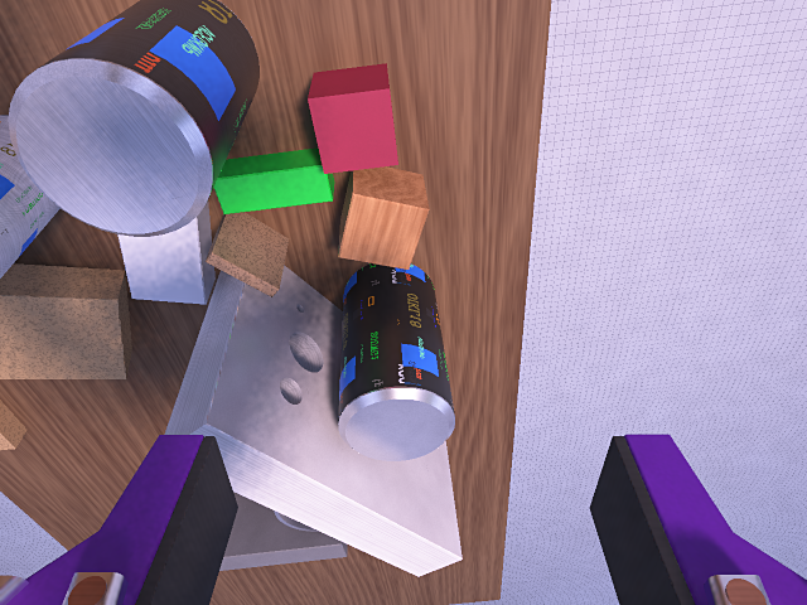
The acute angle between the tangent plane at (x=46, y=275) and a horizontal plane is 90 deg.
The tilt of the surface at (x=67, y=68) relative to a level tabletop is 45 deg.
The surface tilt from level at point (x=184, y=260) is 0 deg.
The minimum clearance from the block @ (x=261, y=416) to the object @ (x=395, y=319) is 5 mm.
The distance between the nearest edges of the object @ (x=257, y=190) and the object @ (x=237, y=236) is 6 mm.
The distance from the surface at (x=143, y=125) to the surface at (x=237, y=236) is 141 mm.
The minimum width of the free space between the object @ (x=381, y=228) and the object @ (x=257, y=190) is 8 mm.
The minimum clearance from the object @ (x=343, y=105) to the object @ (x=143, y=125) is 27 mm.
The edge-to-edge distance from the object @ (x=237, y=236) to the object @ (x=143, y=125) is 53 mm.
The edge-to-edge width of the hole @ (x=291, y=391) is 17 mm.
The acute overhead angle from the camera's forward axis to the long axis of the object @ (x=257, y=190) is 88 deg.
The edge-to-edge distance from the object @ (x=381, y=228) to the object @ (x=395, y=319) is 21 mm.
